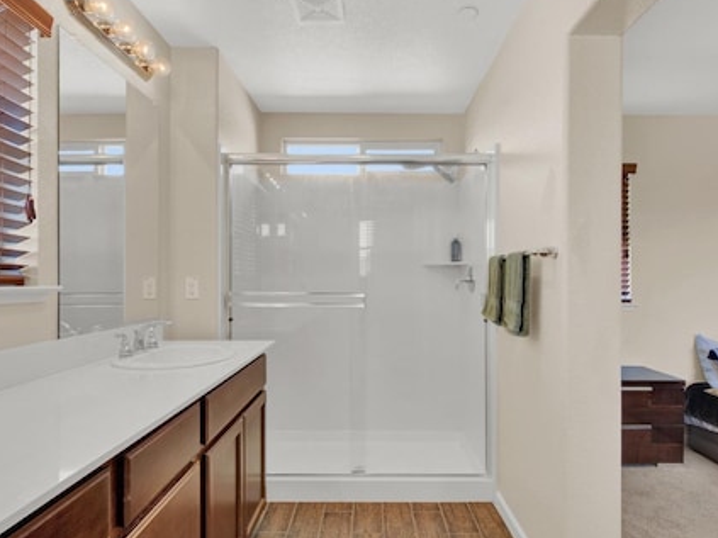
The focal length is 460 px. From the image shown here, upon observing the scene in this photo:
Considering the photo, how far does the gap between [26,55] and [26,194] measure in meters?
0.45

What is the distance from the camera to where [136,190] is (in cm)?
220

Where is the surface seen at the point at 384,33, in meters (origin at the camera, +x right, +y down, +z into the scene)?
(0.14, -1.22, 2.40)

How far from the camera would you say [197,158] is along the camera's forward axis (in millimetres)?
2554

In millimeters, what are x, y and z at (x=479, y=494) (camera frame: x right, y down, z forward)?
(689, 1288, 2536)

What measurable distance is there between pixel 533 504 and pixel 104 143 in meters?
2.40

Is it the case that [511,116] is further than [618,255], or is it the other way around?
[511,116]

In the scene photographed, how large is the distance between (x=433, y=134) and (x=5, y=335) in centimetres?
302

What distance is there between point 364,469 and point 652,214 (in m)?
2.89

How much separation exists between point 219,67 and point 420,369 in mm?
2231

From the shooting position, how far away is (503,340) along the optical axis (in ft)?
8.18

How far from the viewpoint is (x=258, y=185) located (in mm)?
2927

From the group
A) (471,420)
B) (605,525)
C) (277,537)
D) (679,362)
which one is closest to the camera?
(605,525)

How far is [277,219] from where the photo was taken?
296 centimetres

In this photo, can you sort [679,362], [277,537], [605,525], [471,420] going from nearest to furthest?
[605,525] < [277,537] < [471,420] < [679,362]

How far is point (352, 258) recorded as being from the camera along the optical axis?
2.95 metres

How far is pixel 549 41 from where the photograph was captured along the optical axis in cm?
183

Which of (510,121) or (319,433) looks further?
(319,433)

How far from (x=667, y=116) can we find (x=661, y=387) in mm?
2099

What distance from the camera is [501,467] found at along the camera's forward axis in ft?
8.06

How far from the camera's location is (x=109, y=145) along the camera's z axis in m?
1.98

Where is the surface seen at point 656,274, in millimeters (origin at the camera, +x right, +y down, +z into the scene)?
(2309, 43, 3478)

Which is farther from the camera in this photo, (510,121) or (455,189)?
(455,189)
